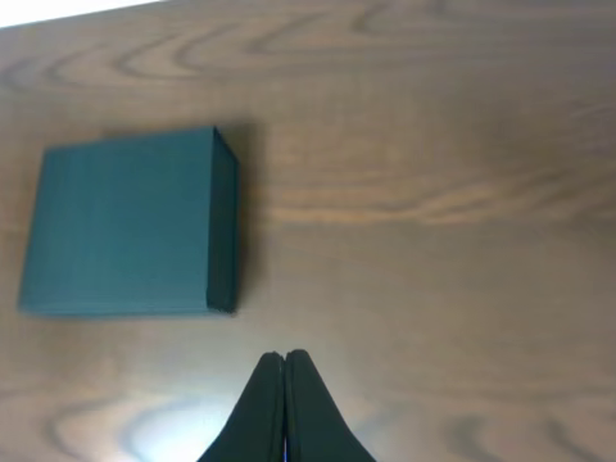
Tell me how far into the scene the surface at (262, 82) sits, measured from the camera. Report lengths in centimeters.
The depth is 52 centimeters.
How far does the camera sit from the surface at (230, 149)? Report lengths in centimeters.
46 centimeters or so.
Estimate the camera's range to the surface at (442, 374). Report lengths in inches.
I'd estimate 16 inches.
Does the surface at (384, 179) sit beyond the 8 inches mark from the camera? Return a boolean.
True
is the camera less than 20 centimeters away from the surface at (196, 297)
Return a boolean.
False
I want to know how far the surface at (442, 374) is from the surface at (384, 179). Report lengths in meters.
About 0.20 meters apart.
